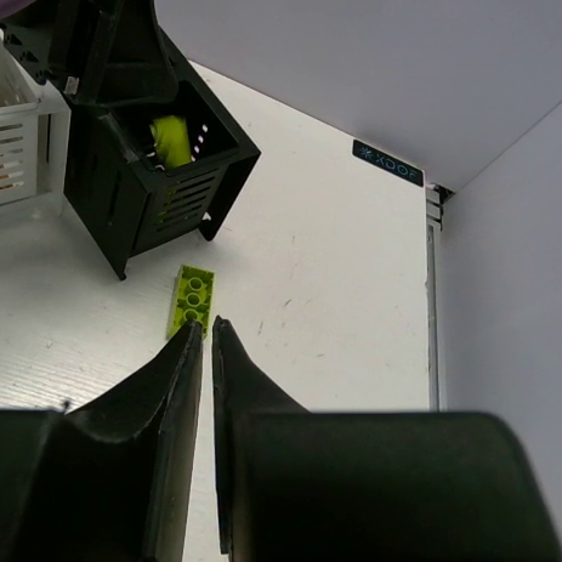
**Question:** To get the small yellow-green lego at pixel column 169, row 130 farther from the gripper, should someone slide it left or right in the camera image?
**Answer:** Left

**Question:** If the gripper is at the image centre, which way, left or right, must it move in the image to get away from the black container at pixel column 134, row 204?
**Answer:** Right

